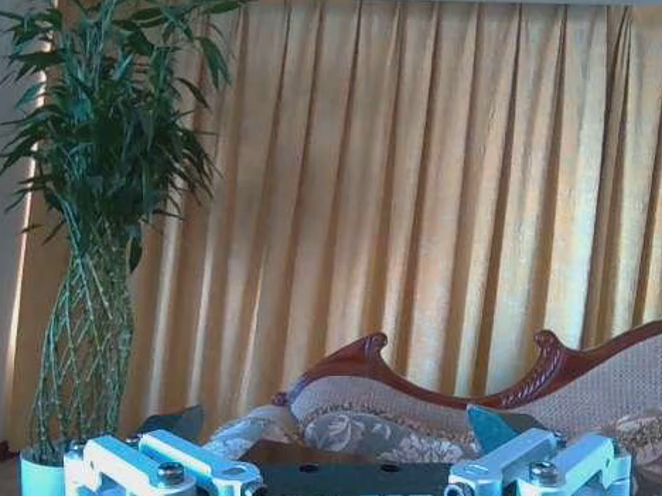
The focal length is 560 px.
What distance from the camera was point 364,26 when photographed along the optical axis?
8.572ft

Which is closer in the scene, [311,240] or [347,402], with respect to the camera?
[347,402]

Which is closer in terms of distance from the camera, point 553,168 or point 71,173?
point 71,173

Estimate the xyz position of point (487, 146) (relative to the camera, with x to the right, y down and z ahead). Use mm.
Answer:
(677, -439, 2487)

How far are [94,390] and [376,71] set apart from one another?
1.804 metres

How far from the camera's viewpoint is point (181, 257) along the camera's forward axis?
8.665 feet

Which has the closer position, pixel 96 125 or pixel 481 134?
pixel 96 125

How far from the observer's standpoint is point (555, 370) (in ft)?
6.154

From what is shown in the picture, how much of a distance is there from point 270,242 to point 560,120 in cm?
137.1

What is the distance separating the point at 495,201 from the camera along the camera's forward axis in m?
2.461

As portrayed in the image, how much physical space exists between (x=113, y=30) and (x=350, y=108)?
3.450ft

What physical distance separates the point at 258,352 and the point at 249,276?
359 mm

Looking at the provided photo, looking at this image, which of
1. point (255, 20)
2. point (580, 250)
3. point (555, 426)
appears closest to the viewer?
point (555, 426)

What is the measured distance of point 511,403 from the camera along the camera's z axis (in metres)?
1.868

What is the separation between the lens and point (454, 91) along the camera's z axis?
2.528 m

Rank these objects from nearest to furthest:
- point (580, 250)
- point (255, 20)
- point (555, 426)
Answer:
point (555, 426), point (580, 250), point (255, 20)

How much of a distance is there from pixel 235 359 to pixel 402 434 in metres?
1.147

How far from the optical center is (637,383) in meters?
1.765

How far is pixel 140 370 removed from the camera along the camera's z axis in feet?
8.507

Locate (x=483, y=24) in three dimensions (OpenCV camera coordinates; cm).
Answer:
(66.4, -97.7, 253.7)

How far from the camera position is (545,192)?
2431 millimetres

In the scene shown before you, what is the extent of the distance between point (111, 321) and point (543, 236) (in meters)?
1.782

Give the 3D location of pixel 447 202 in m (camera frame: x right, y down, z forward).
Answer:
(0.508, -0.194, 2.482)
